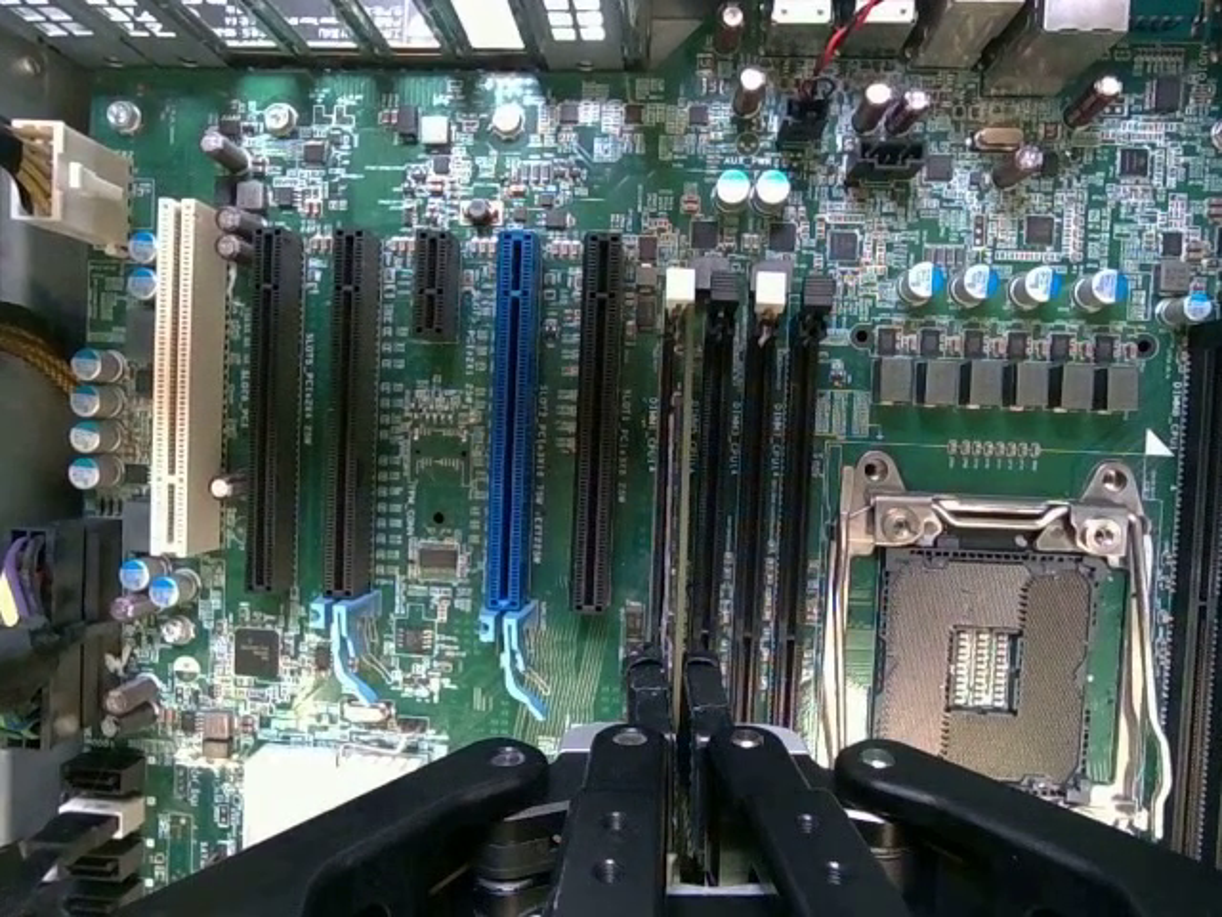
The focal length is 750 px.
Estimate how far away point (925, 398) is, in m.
0.17
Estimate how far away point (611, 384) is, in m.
0.18
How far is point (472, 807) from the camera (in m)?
0.09
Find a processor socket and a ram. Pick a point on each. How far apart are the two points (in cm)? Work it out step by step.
Processor socket: pixel (991, 631), depth ≈ 17.9 cm
Ram: pixel (669, 497), depth ≈ 18.4 cm
Offset in the image plane ≈ 8.4 cm
Depth offset = 18.4 - 17.9 = 0.5 cm
Total distance = sqrt(offset in the image plane^2 + depth offset^2) = sqrt(8.4^2 + 0.5^2) = 8.4 cm
